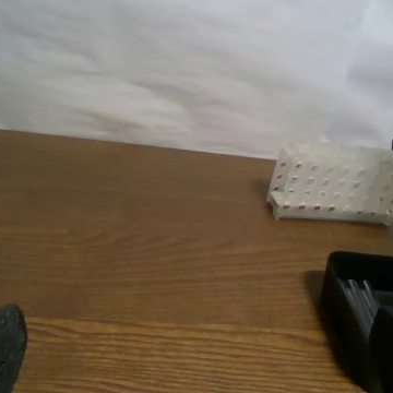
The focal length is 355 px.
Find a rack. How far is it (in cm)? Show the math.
Position in the image: (341, 187)
Edge pixels: (340, 220), (344, 146)
Size in the image = √((344 - 340)² + (220 - 146)²) = 74 px
Physical size ≈ 10.2 cm
Depth = focal length · physical size / size in the image = 355 · 10.2 / 74 = 48.9 cm
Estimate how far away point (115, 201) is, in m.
0.46
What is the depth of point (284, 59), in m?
0.56
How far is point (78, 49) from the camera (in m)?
0.54
